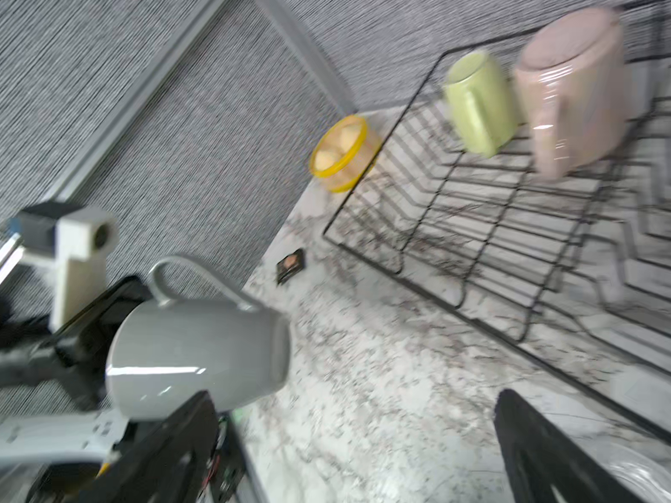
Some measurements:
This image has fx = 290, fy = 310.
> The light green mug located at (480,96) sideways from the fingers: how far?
right 15.2 cm
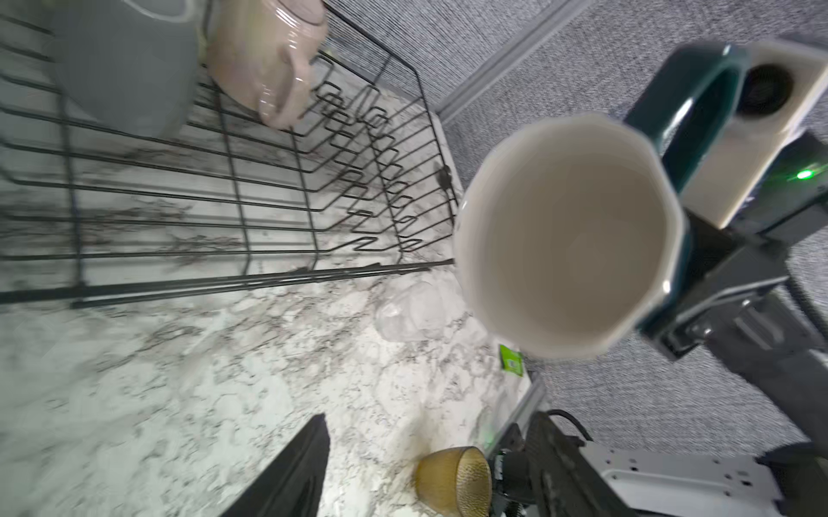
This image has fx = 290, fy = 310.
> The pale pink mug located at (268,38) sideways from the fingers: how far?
left 14.4 cm
